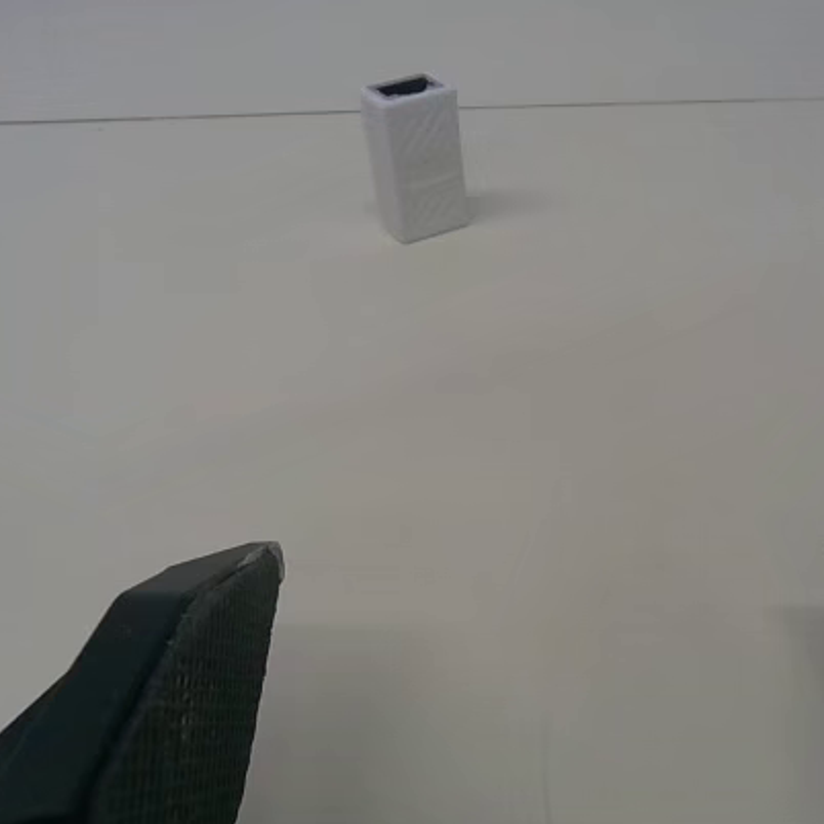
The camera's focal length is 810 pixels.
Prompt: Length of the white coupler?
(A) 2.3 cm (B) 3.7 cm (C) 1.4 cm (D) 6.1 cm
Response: B

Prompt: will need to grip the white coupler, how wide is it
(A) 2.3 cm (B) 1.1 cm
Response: A

